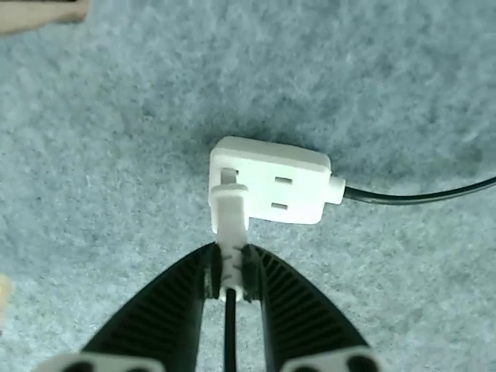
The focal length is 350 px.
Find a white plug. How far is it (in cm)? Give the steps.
Location: (290, 184)
Edges: (210, 172), (343, 193)
Apparent span = √((343 - 210)² + (193 - 172)²) = 135 px
Physical span ≈ 5.9 cm
Distance from the camera = focal length · physical span / apparent span = 350 · 5.9 / 135 = 15.3 cm
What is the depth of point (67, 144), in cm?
16.9
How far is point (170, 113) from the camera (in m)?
0.154
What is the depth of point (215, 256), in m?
0.116
